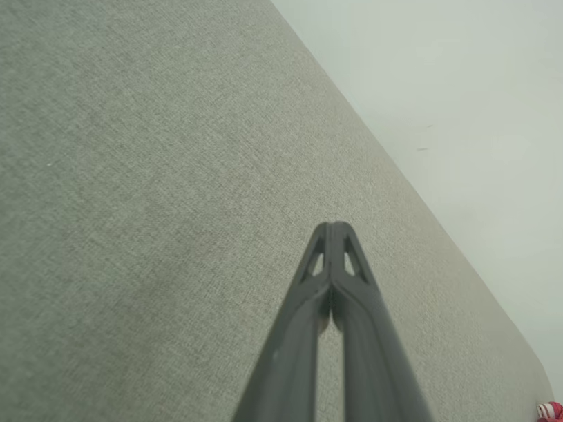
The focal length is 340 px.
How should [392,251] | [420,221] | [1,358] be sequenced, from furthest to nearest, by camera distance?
[420,221] > [392,251] > [1,358]

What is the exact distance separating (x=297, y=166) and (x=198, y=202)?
0.09 m

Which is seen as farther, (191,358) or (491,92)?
(491,92)

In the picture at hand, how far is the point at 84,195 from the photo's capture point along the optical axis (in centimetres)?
14.2

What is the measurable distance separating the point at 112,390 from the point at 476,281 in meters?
0.47

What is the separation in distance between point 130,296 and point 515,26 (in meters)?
0.56

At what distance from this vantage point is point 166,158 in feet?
0.56

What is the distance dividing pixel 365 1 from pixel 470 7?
5.88 inches

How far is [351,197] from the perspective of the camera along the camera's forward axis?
27.1 centimetres

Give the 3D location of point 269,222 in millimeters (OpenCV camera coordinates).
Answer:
(-7, 6, 198)

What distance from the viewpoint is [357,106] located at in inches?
22.25

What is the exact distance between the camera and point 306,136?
262 millimetres

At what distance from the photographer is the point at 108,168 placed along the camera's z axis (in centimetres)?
15.2

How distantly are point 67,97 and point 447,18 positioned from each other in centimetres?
49.6

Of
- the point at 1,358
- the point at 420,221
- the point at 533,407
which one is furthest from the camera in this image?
the point at 533,407

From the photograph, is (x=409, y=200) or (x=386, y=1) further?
(x=386, y=1)

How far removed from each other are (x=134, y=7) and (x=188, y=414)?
21.1cm

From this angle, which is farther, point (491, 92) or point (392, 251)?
point (491, 92)

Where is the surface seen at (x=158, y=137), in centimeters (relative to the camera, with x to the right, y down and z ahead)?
(-6.0, -3.7, 17.3)

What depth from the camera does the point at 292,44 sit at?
12.88 inches

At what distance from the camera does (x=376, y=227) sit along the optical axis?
280mm

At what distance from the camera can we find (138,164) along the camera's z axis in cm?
16.1

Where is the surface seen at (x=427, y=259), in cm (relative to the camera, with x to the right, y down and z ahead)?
(15.0, 5.0, 33.5)
